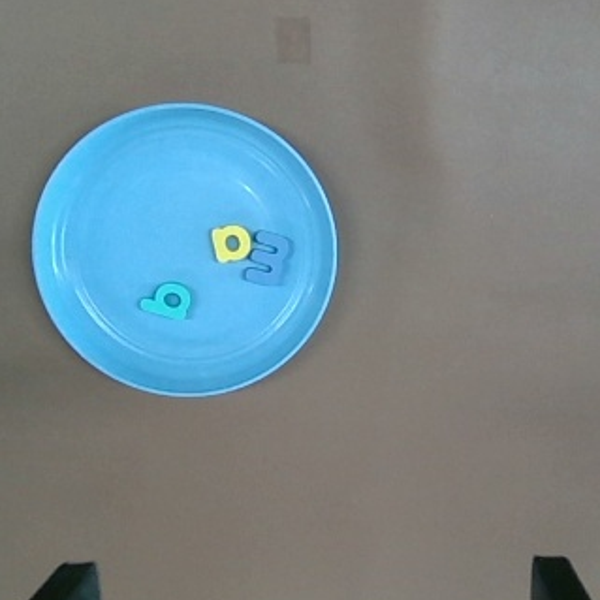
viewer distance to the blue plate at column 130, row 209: 49.2 centimetres
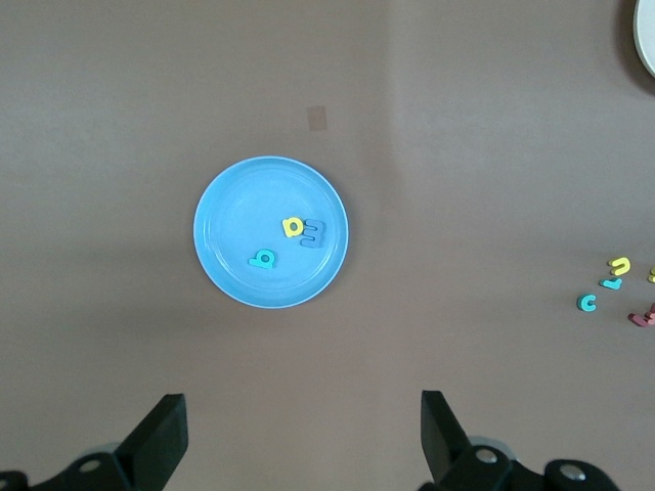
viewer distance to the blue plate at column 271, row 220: 52.8 centimetres
